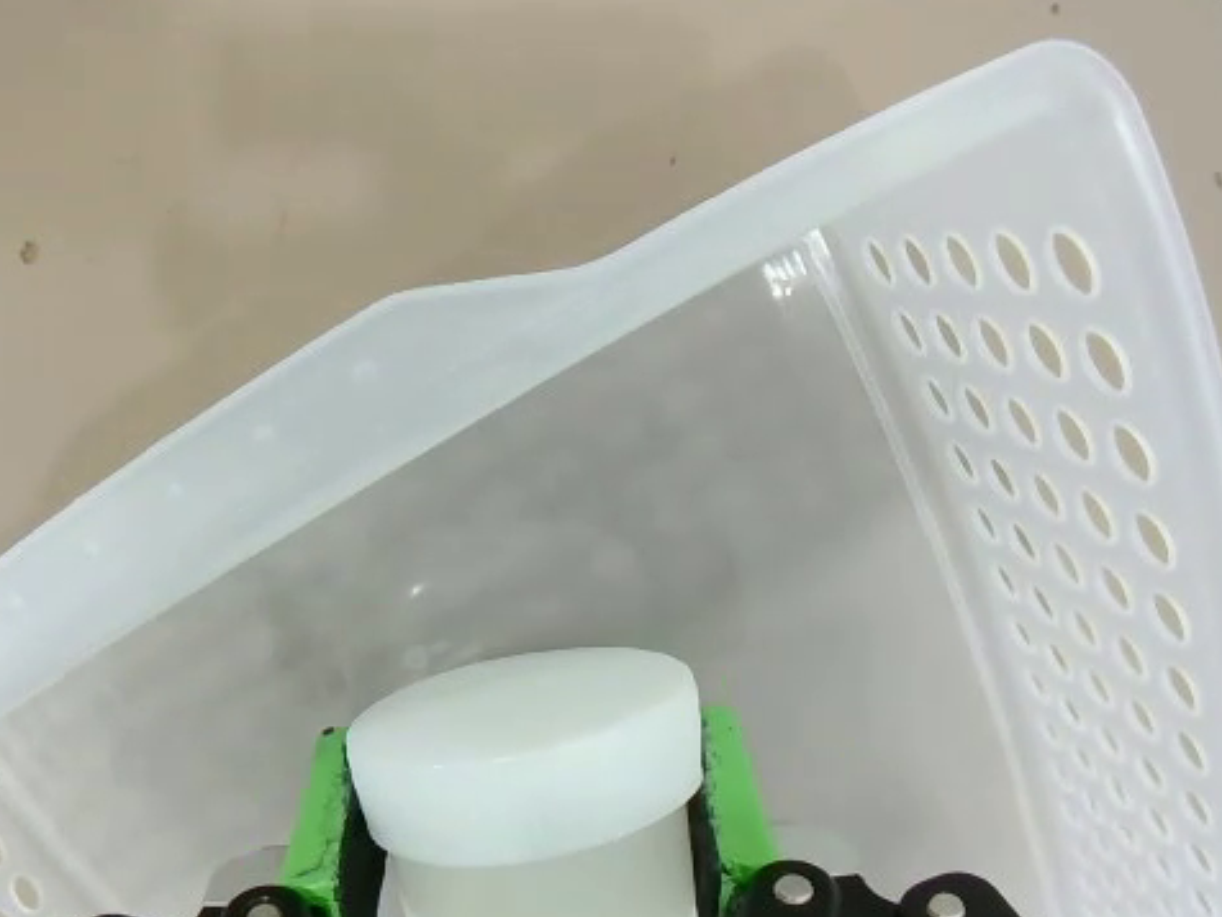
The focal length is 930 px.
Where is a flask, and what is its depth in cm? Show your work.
Position in the image: (522, 730)
Edge pixels: (400, 900), (691, 869)
Apparent size = √((691 − 400)² + (900 − 869)²) = 293 px
True size ≈ 4.3 cm
Distance from the camera = focal length × true size ÷ apparent size = 930 × 4.3 ÷ 293 = 13.6 cm
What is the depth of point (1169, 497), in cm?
8.9
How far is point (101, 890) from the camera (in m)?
0.175
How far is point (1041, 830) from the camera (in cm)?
18.2
